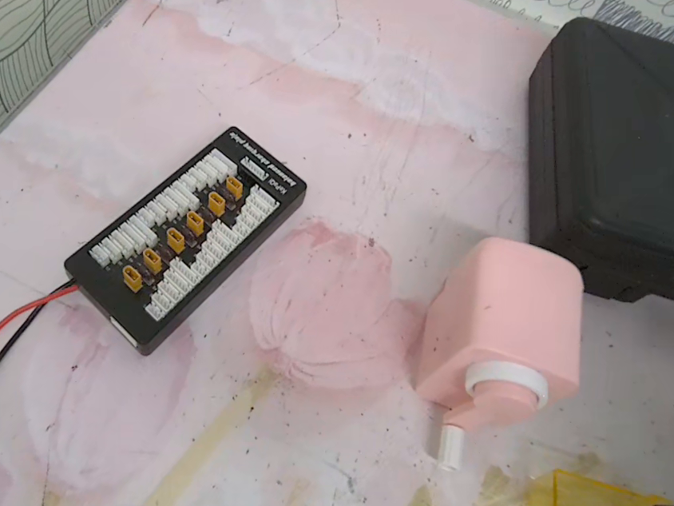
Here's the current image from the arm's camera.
Give your best guess for how wide the connector board is.
7.0 cm
For this image, determine the depth of the connector board.
31.3 cm
Estimate the actual length of the connector board.
14.1 cm
